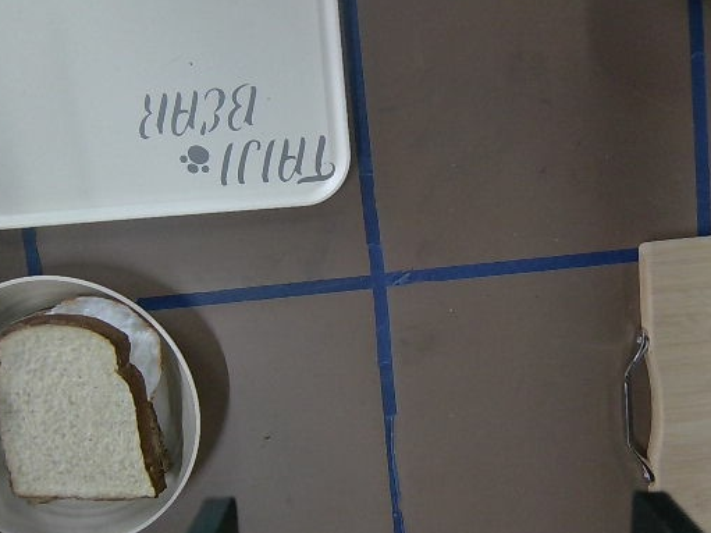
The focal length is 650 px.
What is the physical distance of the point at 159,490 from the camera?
0.458m

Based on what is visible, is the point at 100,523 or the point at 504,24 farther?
the point at 100,523

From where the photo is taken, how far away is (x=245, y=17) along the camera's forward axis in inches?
17.53

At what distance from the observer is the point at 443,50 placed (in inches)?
17.55

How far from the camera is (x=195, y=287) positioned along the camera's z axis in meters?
0.473

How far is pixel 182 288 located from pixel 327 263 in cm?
10.6

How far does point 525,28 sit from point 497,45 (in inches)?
0.86

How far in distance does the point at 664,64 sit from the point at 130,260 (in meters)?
0.401

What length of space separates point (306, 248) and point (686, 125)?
281mm

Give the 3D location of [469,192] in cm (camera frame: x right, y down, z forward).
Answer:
(8.1, -5.2, 45.6)

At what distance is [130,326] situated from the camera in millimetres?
455

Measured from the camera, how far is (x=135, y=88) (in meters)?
0.453

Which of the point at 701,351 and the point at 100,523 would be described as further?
the point at 100,523

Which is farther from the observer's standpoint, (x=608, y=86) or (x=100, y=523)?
(x=100, y=523)

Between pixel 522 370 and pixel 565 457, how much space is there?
0.075 metres

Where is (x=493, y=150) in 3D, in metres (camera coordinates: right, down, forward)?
(0.097, -0.081, 0.452)

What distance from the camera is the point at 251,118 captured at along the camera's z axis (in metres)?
0.453

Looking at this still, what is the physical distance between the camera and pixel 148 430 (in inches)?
17.55

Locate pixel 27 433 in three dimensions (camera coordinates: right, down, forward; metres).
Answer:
(-0.227, 0.116, 0.455)

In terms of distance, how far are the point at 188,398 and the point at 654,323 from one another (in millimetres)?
337

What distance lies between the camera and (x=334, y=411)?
0.479 metres
